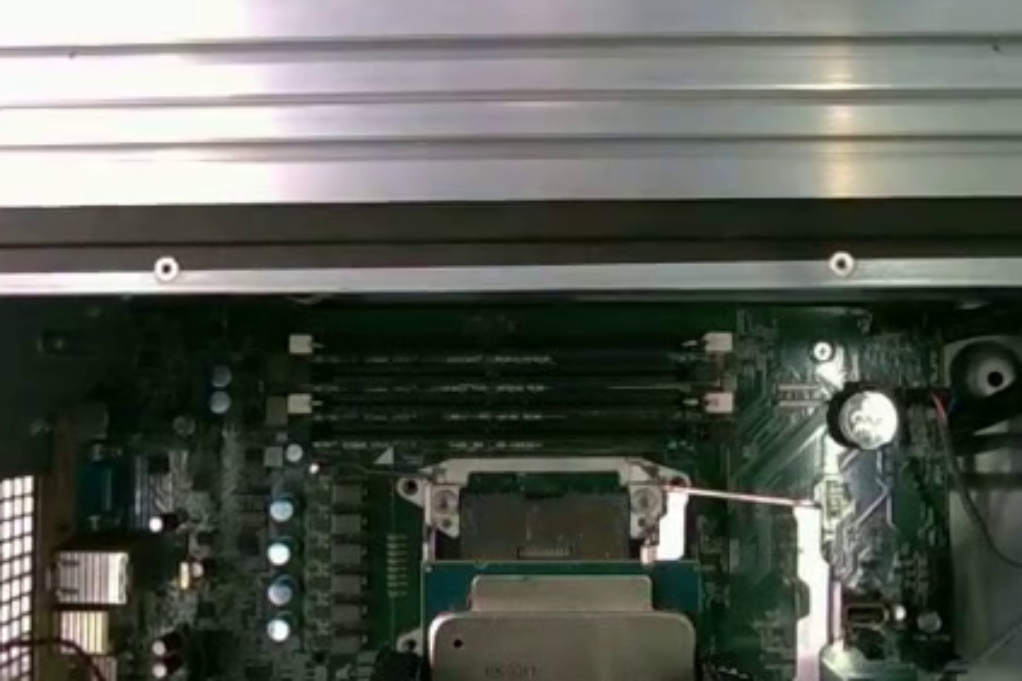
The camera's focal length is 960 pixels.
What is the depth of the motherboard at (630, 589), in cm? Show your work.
Actual size ≈ 30.3 cm
Edges: (56, 589), (950, 589)
Size in the image = 950 - 56 = 894 px
Depth = focal length · actual size / size in the image = 960 · 30.3 / 894 = 32.5 cm
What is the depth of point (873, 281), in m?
0.193
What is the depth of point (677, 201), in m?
0.194
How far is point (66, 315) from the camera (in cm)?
26.7
